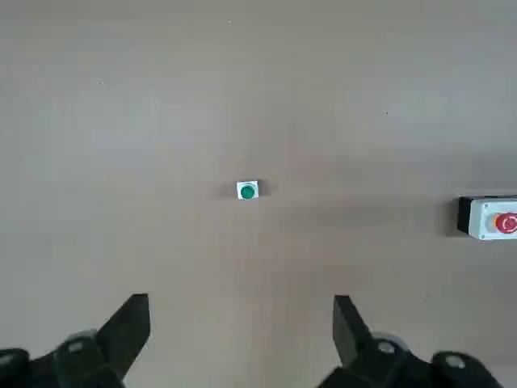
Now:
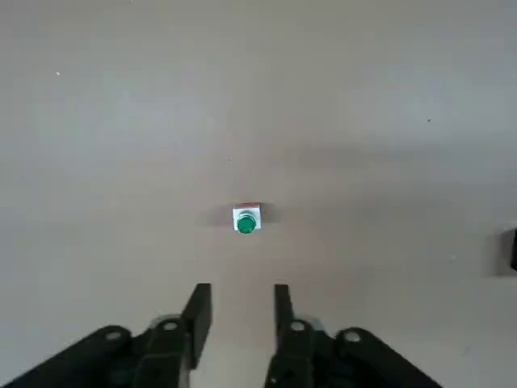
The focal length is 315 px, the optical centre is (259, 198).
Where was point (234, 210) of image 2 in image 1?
[238, 183]
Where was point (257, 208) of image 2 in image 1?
[255, 183]
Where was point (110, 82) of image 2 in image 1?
[143, 89]
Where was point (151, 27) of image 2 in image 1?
[174, 47]
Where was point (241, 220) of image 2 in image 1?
[243, 188]
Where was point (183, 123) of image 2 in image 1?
[198, 118]
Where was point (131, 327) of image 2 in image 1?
[157, 282]
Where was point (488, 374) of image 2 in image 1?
[444, 317]
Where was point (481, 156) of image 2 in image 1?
[429, 140]
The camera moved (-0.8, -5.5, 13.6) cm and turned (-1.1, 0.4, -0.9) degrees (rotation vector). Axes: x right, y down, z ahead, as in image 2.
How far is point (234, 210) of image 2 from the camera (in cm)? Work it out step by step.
Match in image 1: (238, 183)
Lens distortion: small
With the camera's turn undone = (238, 183) rotated by (1.1, -0.4, 0.9) degrees = (236, 177)
Disparity in y = 177 - 210 = -33 px
Pixels from centre = 177 - 198 = -21 px
Depth = (focal length * move down - pixels from centre * move ahead) / disparity = (315 * (-5.5) - (-21) * 13.6) / (-33) = (-1732.5 - (-285.6)) / (-33) = -1446.9 / (-33) = 43.8 cm
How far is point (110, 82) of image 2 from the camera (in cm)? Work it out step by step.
Match in image 1: (143, 89)
Lens distortion: small
With the camera's turn undone = (143, 89) rotated by (1.1, -0.4, 0.9) degrees = (141, 80)
Disparity in x = 141 - 110 = 31 px
Pixels from centre = 141 - 259 = -118 px
Depth = (focal length * move right - pixels from centre * move ahead) / disparity = (315 * (-0.8) - (-118) * 13.6) / 31 = (-252 - (-1604.8)) / 31 = 1352.8 / 31 = 43.6 cm
